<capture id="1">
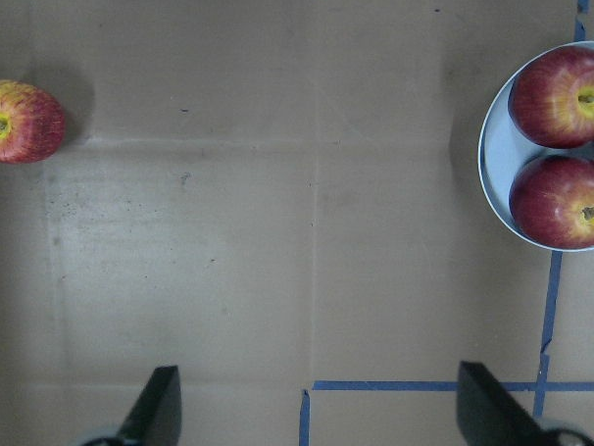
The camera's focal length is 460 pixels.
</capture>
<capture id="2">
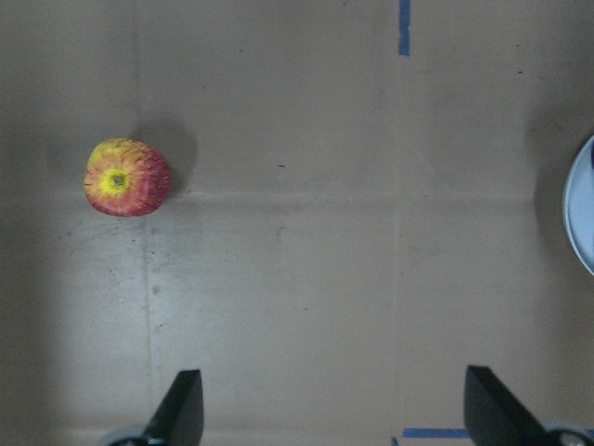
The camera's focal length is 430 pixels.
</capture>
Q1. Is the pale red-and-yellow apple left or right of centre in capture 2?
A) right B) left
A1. B)

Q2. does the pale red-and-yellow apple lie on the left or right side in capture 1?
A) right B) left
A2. B)

